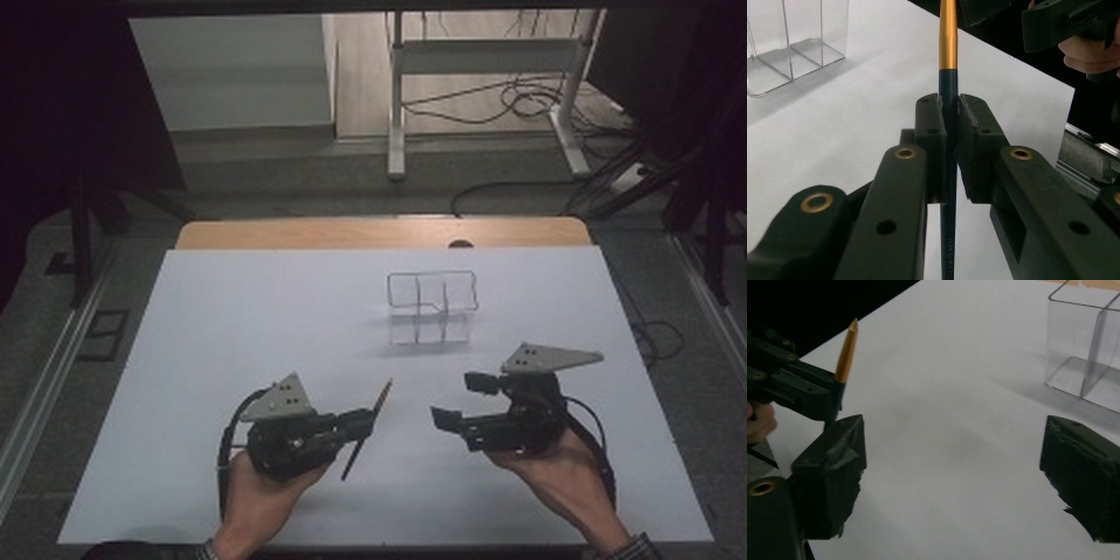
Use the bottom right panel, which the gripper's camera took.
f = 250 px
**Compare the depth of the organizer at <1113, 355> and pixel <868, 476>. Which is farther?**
pixel <868, 476>

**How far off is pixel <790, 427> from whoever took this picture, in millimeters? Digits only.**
361

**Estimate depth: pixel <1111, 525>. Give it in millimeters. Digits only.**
69

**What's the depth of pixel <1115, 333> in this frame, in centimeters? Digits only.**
19.4

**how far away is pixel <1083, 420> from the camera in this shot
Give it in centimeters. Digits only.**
24.7

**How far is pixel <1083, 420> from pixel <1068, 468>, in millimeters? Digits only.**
194

